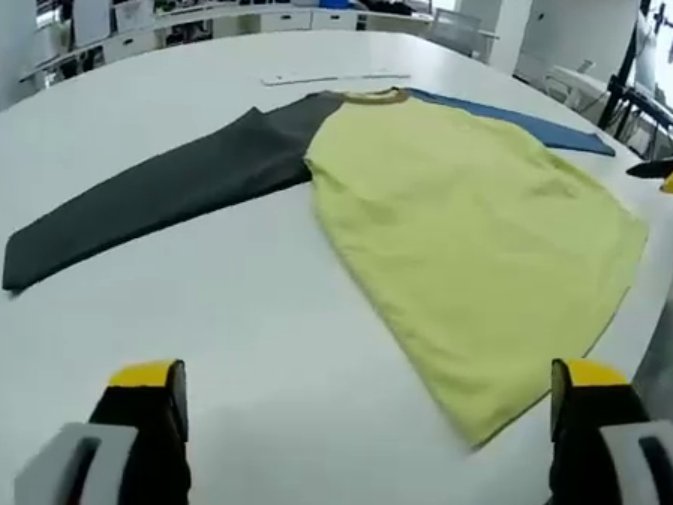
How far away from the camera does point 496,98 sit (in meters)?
0.527

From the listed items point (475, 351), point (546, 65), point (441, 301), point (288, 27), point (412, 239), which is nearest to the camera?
point (475, 351)

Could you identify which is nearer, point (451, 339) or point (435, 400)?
point (435, 400)

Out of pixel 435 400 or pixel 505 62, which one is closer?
pixel 435 400

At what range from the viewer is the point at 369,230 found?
0.740 ft

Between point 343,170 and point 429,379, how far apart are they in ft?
0.615

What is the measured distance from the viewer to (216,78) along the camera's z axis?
1.560ft

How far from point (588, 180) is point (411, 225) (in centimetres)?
29.7

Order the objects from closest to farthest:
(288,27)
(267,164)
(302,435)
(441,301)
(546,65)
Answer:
(302,435)
(441,301)
(267,164)
(288,27)
(546,65)

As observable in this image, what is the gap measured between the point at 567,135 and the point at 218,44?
917mm

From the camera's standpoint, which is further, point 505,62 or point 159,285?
point 505,62

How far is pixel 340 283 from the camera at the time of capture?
0.645ft

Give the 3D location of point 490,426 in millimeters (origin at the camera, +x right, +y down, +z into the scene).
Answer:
(78, 93, 133)

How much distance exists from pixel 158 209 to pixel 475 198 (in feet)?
0.905

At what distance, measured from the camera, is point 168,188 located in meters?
0.249

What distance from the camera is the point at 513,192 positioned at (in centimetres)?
27.7

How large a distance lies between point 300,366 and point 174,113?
1.268ft

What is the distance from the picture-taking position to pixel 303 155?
0.287m

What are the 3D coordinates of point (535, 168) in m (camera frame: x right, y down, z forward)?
(0.245, -0.101, 0.324)

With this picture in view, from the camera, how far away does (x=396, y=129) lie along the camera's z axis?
34.2 centimetres

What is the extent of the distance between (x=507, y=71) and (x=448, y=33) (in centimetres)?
198.6

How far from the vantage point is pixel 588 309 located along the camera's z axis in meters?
0.183

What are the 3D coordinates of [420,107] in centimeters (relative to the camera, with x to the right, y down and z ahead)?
(11.7, -20.7, 40.6)
